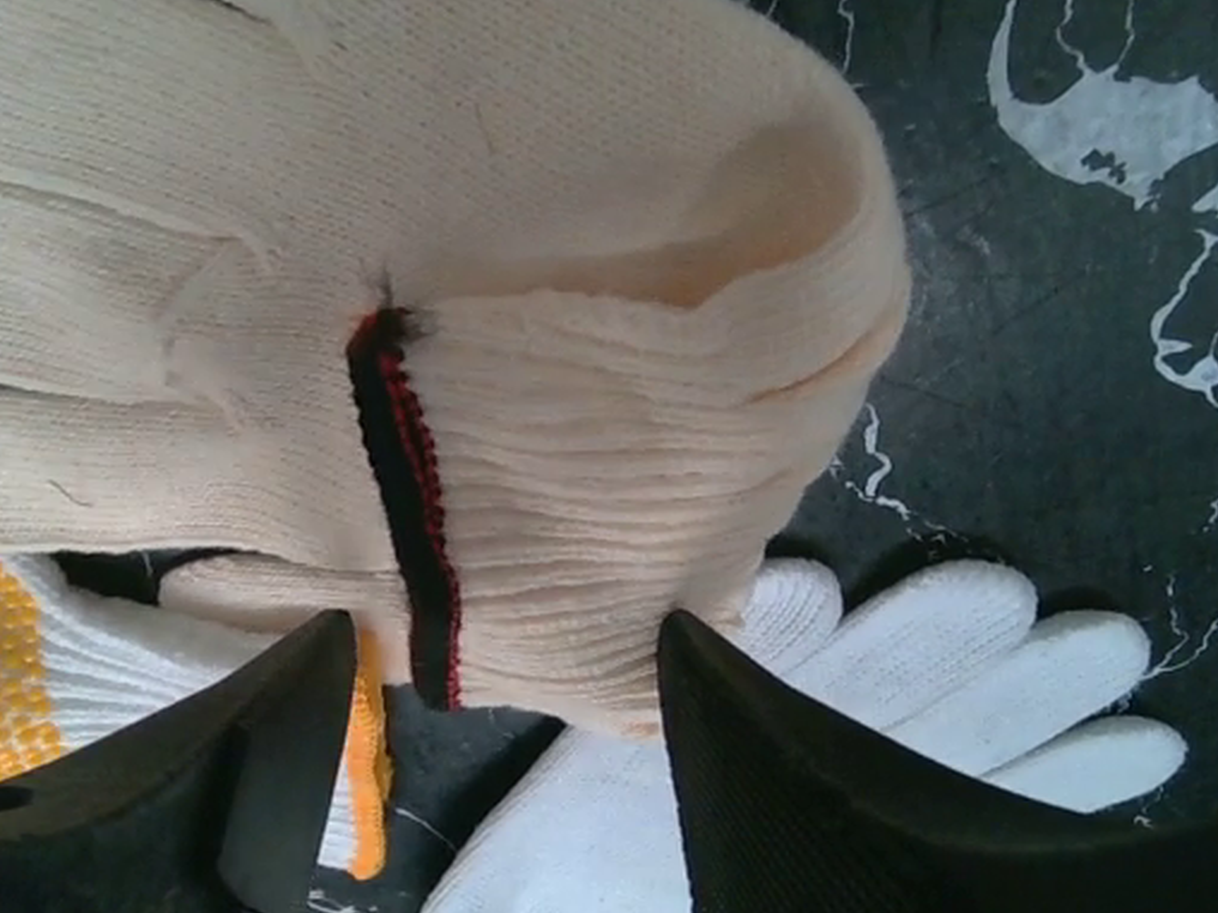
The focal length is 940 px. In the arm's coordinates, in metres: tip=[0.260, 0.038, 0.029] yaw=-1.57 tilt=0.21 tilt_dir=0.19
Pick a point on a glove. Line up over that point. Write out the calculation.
Glove: at (437, 267)
Where the gripper would land: (506, 629)
Offset right in the image ≈ -0.009 m
Offset up in the image ≈ 0.058 m
Image right, in the arm's axes = (cos(yaw), sin(yaw)) = (cos(-1.57), sin(-1.57)) = (0.001, -1.000)
Image up, in the arm's axes = (-sin(yaw), cos(yaw)) = (1.000, 0.001)
Move = offset right * image right + offset up * image up = -0.009 * (0.001, -1.000) + 0.058 * (1.000, 0.001) = (0.058, 0.009) m
Goal = tip + move = (0.260, 0.038) + (0.058, 0.009) = (0.318, 0.047) m
Distance to move = sqrt(0.058^2 + 0.009^2) = 0.059 m
Lined up to begin with (within 0.02 m)? 0.059 >= 0.02, so no
